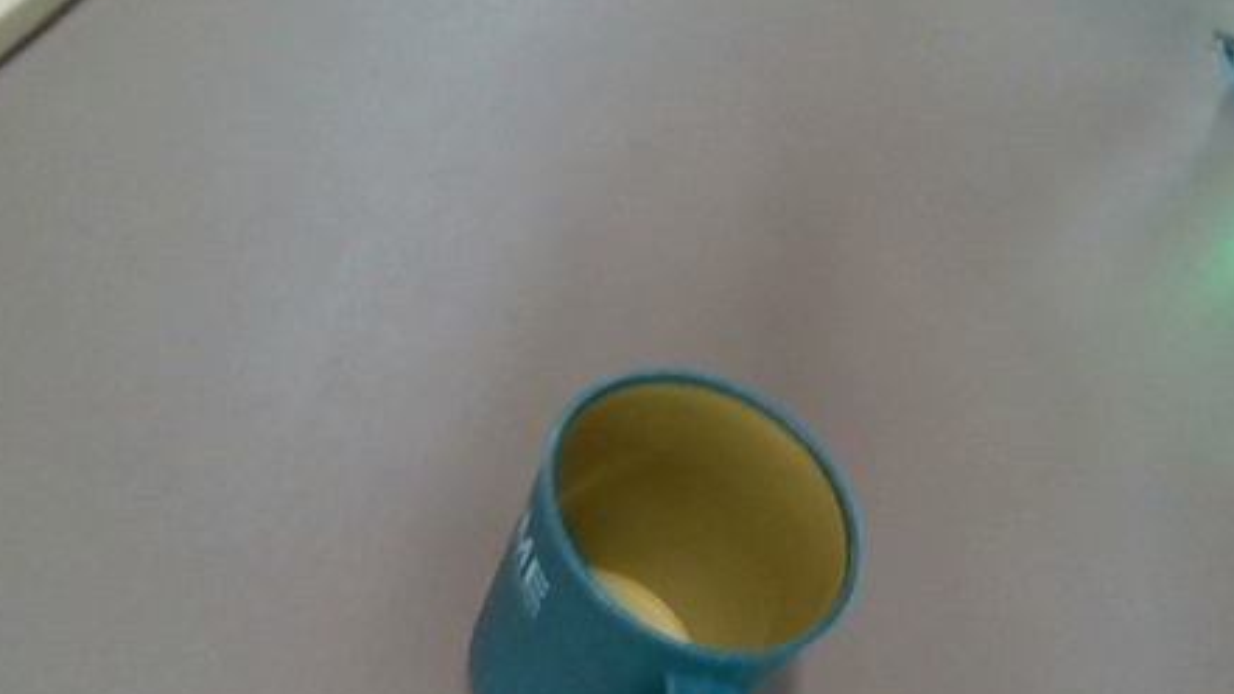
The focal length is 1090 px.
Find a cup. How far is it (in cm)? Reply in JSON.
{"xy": [684, 547], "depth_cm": 31.4}
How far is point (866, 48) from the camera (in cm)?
63.4
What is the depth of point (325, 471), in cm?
34.1
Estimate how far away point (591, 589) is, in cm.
23.1
